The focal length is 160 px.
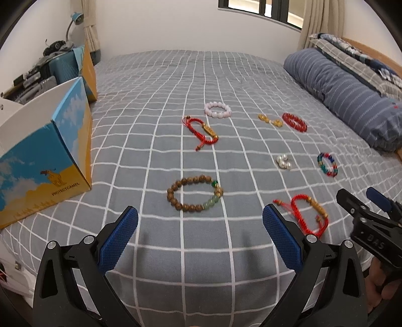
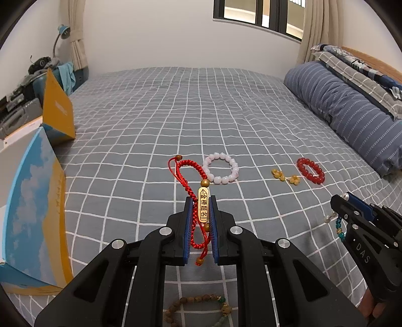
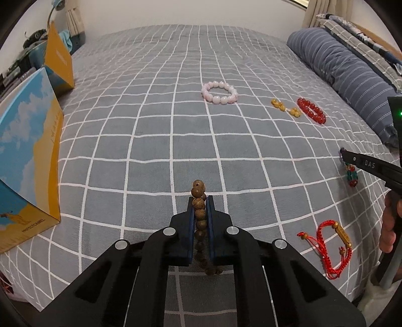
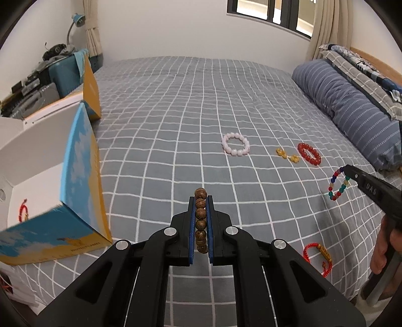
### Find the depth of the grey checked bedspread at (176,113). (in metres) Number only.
0.425

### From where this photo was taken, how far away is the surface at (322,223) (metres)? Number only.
0.202

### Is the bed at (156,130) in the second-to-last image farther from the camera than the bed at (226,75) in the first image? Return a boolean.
false

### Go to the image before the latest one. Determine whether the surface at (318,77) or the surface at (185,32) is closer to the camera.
surface at (318,77)

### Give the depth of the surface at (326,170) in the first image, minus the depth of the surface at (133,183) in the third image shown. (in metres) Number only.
0.082

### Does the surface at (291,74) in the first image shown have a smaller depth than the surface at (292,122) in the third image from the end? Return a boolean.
false

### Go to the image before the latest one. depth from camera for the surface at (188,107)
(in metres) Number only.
0.214

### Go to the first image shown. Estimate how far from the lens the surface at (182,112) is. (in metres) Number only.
0.325

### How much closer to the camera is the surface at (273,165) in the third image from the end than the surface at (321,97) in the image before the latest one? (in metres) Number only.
0.044

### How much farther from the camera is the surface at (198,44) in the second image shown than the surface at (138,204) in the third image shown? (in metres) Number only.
0.682

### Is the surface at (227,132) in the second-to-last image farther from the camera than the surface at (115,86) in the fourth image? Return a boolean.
false

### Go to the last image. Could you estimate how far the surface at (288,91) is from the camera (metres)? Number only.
0.737

